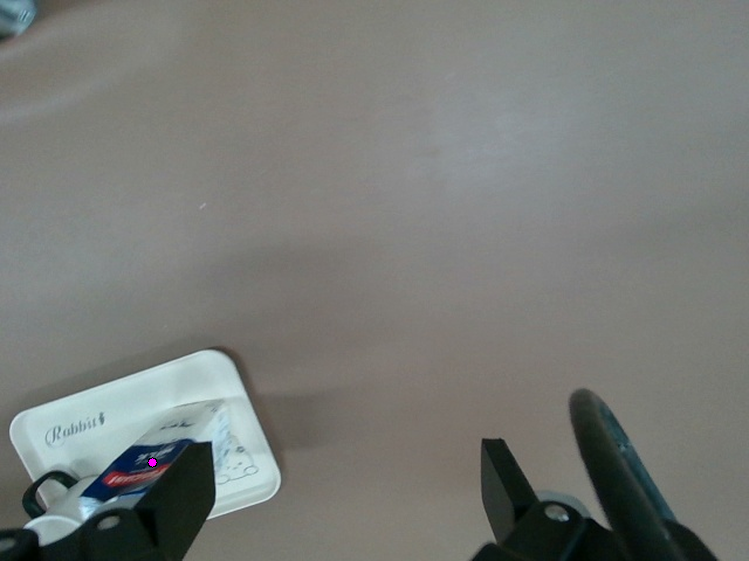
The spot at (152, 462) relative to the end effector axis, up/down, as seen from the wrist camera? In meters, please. I'd say 0.144 metres down.
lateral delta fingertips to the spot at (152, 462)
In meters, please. Something like 0.203 metres to the left.
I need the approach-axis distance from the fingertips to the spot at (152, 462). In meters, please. I'd say 0.256 metres.
